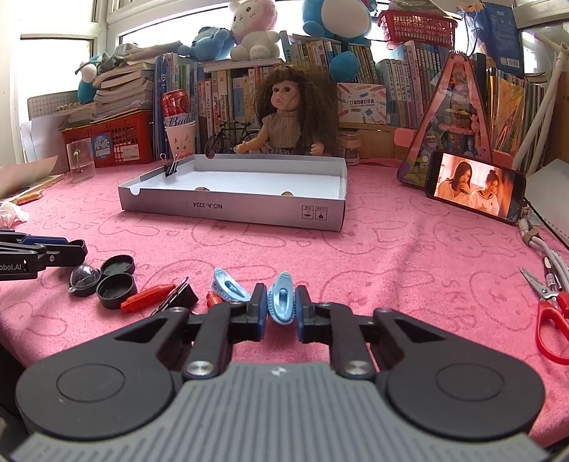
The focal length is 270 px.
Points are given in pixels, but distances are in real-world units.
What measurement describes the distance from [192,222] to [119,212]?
135mm

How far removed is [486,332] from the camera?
0.467ft

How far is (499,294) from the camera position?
6.89 inches

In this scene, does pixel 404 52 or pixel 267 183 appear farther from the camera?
pixel 404 52

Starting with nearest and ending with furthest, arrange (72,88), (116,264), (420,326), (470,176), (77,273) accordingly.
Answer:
1. (420,326)
2. (77,273)
3. (116,264)
4. (470,176)
5. (72,88)

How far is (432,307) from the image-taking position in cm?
17.4

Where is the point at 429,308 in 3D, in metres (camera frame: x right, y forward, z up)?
(0.107, 0.173, -0.057)

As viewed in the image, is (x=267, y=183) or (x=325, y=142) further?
(x=325, y=142)

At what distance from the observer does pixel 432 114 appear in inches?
14.48

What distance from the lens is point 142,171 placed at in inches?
22.63

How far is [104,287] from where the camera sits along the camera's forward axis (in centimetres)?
18.0

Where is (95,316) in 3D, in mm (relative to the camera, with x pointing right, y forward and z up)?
(-142, 160, -66)

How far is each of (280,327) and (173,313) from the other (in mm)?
97

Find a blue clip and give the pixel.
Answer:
[282, 298]

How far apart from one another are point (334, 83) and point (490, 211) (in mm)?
411

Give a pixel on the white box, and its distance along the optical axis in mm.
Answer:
(232, 208), 298 mm

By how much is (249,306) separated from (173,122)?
23.74 inches

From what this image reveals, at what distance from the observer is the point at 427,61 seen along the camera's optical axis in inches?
20.08

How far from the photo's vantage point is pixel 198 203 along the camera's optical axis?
304 mm
